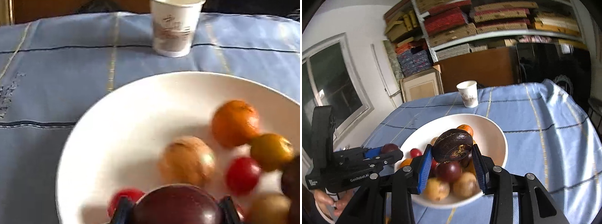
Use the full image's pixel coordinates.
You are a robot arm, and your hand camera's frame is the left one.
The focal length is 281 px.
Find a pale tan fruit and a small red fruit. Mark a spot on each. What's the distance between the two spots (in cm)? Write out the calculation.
Pale tan fruit: pixel (187, 160), depth: about 20.7 cm
Small red fruit: pixel (243, 175), depth: about 21.3 cm
Gap in the image plane: about 4.6 cm
Depth gap = 21.3 - 20.7 = 0.6 cm
Total distance = sqrt(gap in the image plane^2 + depth gap^2) = sqrt(4.6^2 + 0.6^2) = 4.6 cm
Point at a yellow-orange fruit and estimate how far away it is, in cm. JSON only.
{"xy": [271, 151], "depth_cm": 22.3}
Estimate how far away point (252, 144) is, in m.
0.235
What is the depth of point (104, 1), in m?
1.048
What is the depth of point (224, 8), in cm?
108.1
